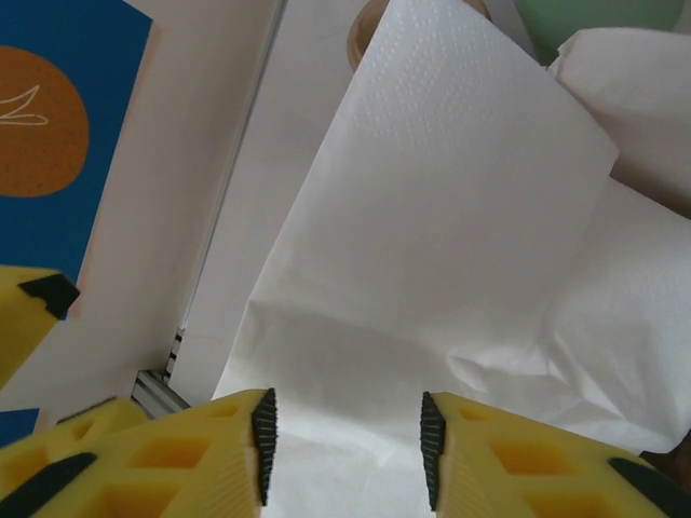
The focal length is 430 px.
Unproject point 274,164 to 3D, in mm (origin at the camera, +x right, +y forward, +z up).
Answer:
(-89, 553, 123)

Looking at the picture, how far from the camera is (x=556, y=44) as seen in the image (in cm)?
31.7

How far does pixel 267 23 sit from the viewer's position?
685 mm

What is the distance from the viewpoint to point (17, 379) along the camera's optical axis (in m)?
0.529

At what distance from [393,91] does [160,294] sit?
0.638m

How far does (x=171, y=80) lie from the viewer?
58.9 centimetres

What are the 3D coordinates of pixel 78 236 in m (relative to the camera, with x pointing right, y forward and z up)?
(-0.343, 0.544, 0.029)

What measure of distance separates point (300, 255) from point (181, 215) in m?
0.599

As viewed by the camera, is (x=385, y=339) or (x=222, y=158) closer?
(x=385, y=339)

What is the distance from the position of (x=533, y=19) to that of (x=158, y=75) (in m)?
0.480

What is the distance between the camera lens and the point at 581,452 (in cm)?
6.5

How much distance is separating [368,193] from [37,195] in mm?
539

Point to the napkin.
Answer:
(454, 216)

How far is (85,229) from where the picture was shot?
54.9 centimetres

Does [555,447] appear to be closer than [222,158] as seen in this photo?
Yes

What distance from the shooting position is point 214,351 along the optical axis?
1.857 feet

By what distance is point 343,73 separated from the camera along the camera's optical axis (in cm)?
50.8

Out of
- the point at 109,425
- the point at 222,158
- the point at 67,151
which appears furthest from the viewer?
the point at 222,158
